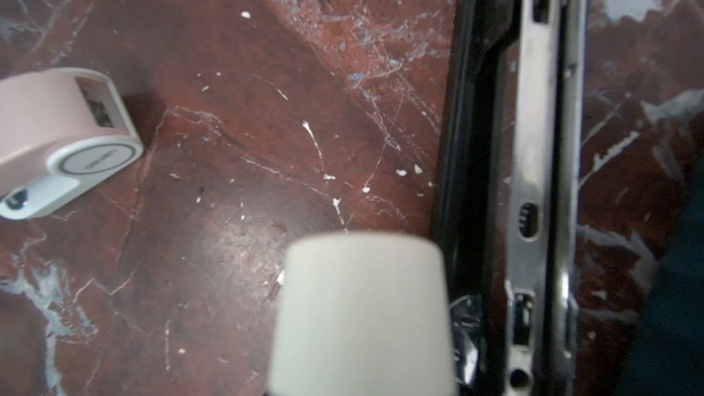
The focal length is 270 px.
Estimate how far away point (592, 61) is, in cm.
9.9
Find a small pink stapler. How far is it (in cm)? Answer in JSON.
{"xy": [58, 135], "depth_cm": 8.5}
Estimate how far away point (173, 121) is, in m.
0.11
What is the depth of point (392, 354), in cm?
6.1
